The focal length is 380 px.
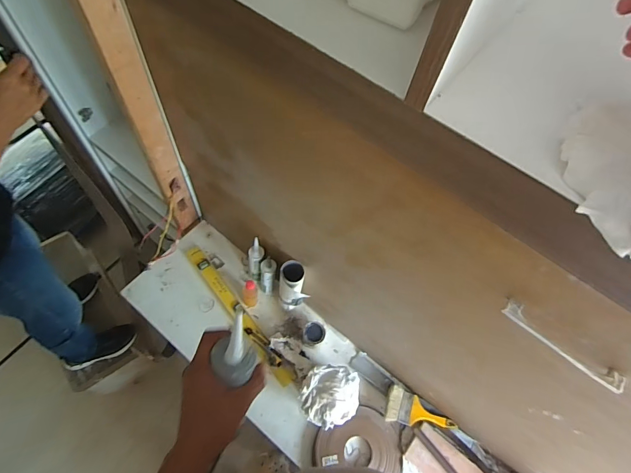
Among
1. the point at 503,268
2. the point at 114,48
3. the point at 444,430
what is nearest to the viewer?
the point at 503,268

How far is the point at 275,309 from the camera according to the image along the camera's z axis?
133.7 centimetres

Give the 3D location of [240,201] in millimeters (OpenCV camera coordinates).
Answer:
(-221, -101, 1111)

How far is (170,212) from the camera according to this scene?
1.321m

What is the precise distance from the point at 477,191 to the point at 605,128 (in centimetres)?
12.3

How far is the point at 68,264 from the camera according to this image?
68.04 inches

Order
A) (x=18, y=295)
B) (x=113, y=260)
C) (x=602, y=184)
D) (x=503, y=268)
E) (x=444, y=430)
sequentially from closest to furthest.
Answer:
(x=602, y=184) < (x=503, y=268) < (x=18, y=295) < (x=444, y=430) < (x=113, y=260)

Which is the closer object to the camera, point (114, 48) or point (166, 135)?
point (114, 48)

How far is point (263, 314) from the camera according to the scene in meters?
1.338

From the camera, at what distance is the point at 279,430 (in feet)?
3.860

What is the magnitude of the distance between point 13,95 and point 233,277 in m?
0.887

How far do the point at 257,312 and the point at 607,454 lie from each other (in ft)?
3.182

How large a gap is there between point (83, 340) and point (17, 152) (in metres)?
0.835

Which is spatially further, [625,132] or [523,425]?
[523,425]

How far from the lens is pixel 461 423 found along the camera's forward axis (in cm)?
119.9

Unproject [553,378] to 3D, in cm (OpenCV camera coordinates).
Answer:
(43.1, 25.8, 71.6)

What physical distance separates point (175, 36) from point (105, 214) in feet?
2.831

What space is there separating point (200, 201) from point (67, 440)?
125.4 cm

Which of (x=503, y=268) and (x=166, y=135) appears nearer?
(x=503, y=268)

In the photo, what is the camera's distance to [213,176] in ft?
3.706

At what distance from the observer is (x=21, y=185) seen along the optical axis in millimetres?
1616

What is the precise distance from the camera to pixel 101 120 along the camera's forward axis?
1.438m

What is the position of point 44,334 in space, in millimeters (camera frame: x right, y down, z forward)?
(-792, 286, 1088)
